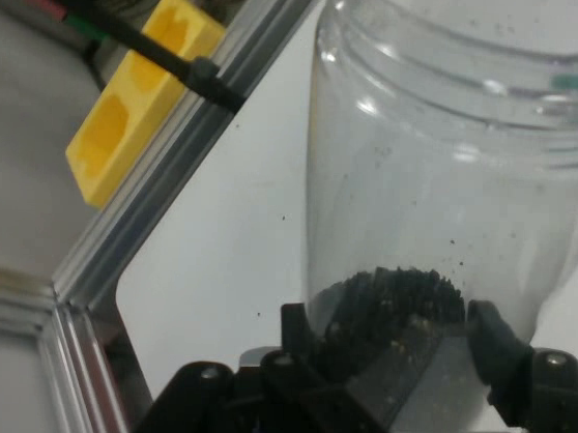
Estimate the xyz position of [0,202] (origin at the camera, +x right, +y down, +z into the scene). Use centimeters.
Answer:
(-52.0, -2.5, 113.4)

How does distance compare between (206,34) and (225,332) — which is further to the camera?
(206,34)

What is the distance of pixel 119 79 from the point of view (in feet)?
3.056

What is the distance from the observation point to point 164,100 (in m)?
0.846

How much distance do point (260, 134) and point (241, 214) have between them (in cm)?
8.7

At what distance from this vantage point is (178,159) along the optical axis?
83.5 centimetres

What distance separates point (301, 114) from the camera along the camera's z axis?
0.602m

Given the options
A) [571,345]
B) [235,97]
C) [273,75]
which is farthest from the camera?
[235,97]

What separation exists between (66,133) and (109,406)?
997 millimetres

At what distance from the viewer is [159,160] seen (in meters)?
0.831

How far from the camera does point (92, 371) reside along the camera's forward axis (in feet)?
2.738

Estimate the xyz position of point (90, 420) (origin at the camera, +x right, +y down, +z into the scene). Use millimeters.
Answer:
(-239, 246, 756)

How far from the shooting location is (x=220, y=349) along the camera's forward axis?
0.576 metres

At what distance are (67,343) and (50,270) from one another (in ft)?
0.746

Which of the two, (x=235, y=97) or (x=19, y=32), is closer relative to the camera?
(x=235, y=97)

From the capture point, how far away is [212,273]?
24.32 inches

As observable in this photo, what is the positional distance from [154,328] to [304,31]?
34.4 centimetres
